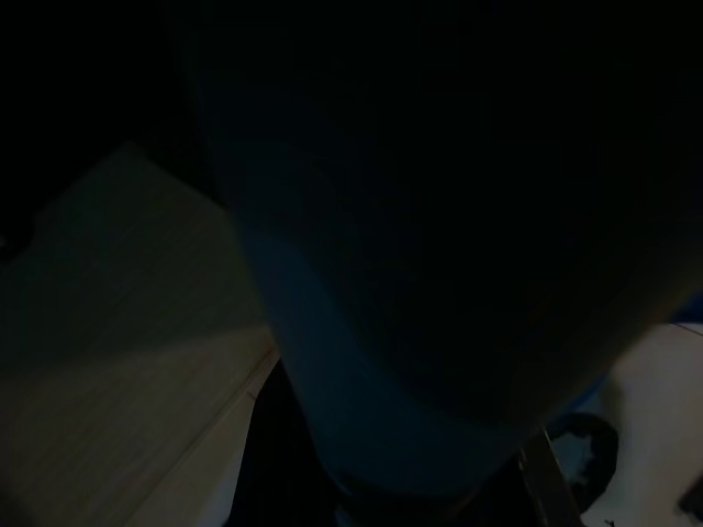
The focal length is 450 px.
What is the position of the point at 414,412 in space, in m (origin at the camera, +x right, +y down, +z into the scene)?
(0.007, 0.018, 0.052)

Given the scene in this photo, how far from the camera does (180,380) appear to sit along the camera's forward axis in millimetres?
876

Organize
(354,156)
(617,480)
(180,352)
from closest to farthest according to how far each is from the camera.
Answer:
(354,156) → (617,480) → (180,352)

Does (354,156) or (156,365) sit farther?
(156,365)

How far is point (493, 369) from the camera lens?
0.162 ft

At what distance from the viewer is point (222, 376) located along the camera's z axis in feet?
2.82

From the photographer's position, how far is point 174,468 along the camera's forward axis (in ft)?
2.53

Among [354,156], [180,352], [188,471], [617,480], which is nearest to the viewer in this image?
[354,156]

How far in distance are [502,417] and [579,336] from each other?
0.045 feet

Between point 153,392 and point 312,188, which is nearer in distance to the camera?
point 312,188

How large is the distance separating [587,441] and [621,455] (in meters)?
0.06

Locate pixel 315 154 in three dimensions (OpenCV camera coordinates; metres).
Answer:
(-0.004, -0.012, 0.048)

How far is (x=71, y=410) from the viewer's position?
35.17 inches

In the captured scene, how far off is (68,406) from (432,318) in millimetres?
1079

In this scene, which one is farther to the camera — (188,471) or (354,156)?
(188,471)

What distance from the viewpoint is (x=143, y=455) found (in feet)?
2.62

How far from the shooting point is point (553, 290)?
0.05 meters

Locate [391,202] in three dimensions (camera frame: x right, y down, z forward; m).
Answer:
(0.004, -0.006, 0.046)

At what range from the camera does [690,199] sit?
44 millimetres

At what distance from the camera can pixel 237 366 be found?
86.4cm

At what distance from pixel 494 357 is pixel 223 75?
0.04 m
